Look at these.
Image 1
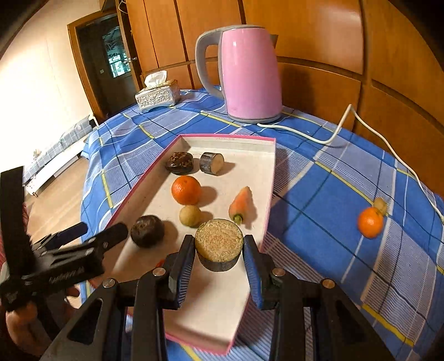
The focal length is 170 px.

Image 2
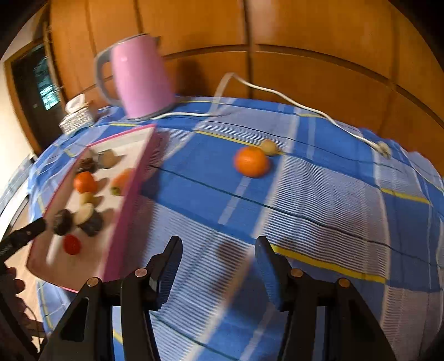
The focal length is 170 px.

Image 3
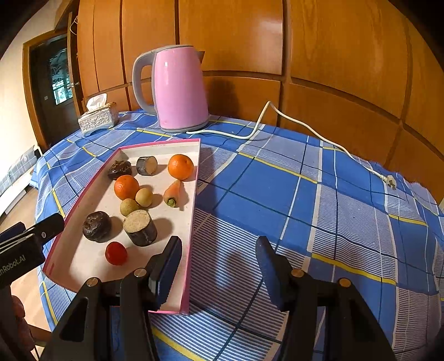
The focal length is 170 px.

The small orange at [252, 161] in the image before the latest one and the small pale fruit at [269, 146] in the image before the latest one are 56mm apart.
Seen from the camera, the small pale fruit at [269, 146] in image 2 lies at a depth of 235mm.
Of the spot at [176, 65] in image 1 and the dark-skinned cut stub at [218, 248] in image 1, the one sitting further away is the spot at [176, 65] in image 1.
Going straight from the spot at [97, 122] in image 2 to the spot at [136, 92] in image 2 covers 365mm.
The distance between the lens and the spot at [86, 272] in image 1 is 95mm.
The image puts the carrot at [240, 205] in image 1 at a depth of 195mm.
